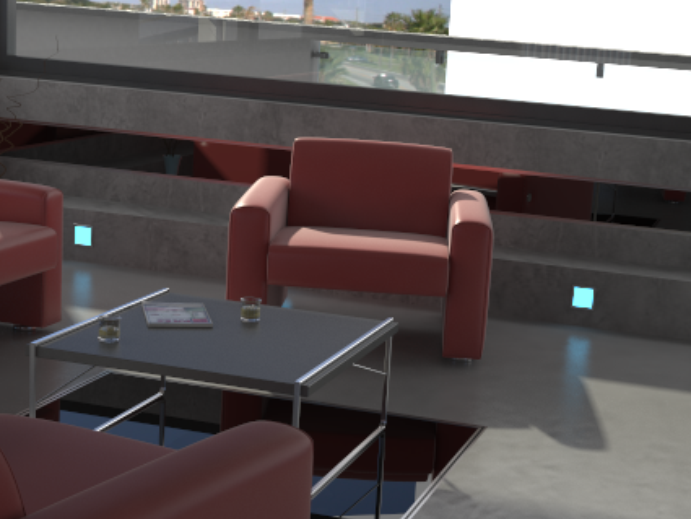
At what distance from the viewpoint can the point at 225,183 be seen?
8.39 metres

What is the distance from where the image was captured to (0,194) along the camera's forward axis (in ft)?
21.4

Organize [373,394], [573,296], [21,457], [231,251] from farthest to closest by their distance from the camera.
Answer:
[573,296]
[231,251]
[373,394]
[21,457]

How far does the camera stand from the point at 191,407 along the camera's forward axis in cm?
565

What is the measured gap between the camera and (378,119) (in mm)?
8031

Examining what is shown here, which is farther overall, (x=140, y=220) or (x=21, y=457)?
(x=140, y=220)

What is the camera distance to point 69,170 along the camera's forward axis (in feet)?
28.5

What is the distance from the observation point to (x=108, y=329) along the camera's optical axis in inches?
192

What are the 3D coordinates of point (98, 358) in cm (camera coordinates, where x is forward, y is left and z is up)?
(471, 80, -32)

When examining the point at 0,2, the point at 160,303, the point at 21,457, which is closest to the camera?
the point at 21,457

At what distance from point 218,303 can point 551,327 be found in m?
2.38

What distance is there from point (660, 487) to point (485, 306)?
1.62 m

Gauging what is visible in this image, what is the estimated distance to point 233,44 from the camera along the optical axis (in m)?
8.43

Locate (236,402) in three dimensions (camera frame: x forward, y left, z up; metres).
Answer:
(5.75, 0.43, -0.57)

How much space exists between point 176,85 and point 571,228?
2483 mm

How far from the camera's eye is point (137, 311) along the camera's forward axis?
5352 millimetres

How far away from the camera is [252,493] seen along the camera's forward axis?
3.03 meters

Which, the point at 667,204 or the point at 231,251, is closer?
the point at 231,251

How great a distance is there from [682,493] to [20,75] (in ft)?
17.5

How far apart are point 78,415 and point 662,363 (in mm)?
2823

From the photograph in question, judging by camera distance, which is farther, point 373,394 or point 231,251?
point 231,251

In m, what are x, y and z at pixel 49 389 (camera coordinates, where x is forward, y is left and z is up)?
(5.77, 1.17, -0.52)

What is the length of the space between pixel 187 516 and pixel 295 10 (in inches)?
228
